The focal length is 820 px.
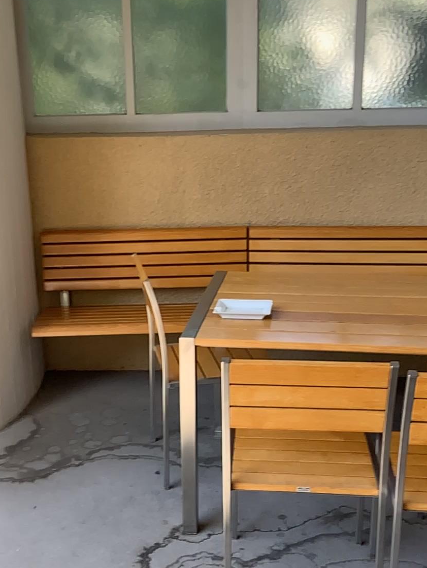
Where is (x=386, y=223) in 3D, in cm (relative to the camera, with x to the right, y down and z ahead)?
(85, -30, 414)

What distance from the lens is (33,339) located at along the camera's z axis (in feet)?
12.9

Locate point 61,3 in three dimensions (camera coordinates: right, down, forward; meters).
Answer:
(-0.75, -1.38, 4.11)

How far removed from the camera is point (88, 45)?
4.17 m

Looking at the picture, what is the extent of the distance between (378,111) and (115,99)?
132 centimetres

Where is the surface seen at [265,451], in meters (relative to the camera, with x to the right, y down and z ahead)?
(0.15, 0.48, 2.33)

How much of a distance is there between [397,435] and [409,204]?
7.15 feet

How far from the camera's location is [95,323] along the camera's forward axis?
12.8 ft

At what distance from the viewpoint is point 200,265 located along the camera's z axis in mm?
4203

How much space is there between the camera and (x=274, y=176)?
418cm

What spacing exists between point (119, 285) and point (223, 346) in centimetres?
199

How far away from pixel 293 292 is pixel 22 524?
133cm

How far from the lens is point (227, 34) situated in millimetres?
4154

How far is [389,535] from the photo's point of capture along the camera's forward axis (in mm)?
2216

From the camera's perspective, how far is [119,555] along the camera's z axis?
2.73 m

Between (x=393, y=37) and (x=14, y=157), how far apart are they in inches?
75.4

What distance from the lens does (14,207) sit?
379cm
